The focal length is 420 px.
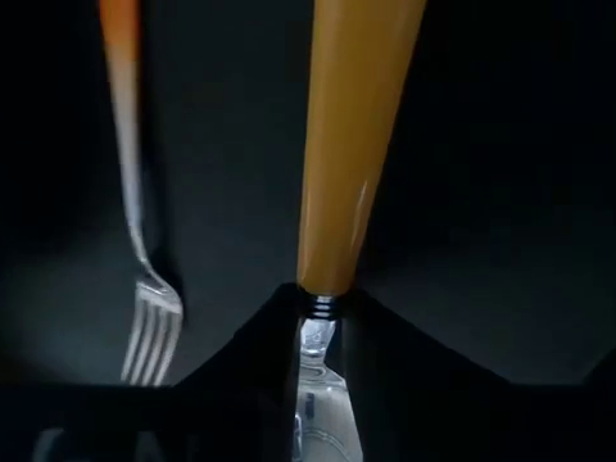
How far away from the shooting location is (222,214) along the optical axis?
0.430 ft

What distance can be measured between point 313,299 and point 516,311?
0.054m

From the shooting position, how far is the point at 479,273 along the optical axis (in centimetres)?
10.9

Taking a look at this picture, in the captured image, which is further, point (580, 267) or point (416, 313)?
point (416, 313)

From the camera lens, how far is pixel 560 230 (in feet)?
0.312

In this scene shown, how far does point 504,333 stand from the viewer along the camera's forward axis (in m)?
0.115

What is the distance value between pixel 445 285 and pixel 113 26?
112 millimetres

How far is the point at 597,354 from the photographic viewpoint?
106mm

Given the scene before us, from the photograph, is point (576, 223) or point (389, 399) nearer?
point (389, 399)

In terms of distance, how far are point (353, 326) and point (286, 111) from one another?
5.5 centimetres

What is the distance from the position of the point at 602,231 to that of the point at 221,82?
95 mm

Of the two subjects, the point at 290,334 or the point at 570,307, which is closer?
the point at 290,334

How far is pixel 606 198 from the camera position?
8.8cm

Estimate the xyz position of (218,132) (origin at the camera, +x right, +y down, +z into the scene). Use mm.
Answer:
(-25, -28, 116)

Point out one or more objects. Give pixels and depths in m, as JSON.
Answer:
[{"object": "spoon", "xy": [352, 141], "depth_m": 0.080}, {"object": "handle", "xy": [356, 116], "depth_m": 0.077}]

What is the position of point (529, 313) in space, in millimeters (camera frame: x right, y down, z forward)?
(57, 21, 109)

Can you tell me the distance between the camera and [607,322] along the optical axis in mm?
101

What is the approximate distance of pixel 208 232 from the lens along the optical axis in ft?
0.452
